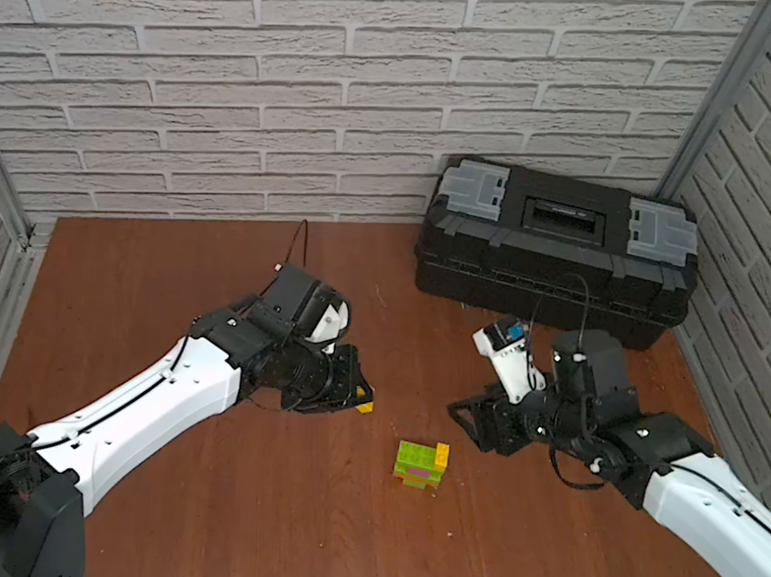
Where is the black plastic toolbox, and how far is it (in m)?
(491, 232), 0.998 m
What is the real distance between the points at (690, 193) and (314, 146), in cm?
66.2
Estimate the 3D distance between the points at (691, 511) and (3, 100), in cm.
107.4
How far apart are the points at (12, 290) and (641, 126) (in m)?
1.134
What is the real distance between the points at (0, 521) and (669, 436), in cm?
55.9
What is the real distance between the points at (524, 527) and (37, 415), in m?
0.724
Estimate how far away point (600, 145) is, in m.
1.129
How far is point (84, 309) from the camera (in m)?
1.122
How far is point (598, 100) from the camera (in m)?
1.060
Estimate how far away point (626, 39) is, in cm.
97.1
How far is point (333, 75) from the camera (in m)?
1.023
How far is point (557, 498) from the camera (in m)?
0.911
